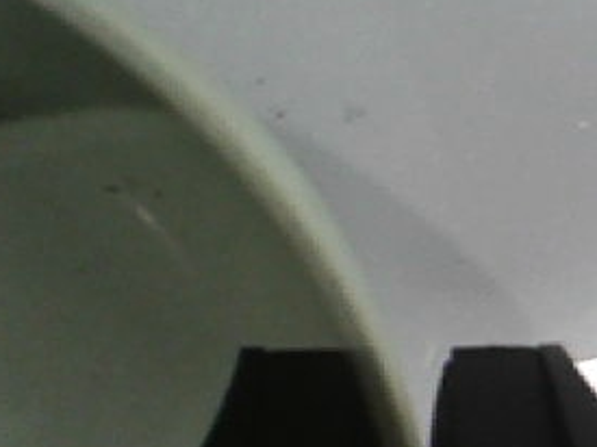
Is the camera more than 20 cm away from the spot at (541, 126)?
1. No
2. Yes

1.

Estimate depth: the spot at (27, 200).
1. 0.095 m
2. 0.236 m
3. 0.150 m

3.

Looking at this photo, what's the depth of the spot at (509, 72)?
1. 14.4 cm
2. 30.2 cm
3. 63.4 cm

1.

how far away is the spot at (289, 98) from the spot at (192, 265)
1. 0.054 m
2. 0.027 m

2.

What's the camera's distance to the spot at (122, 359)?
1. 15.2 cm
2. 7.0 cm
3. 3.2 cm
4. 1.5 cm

1.

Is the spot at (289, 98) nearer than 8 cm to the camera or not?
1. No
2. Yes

1.

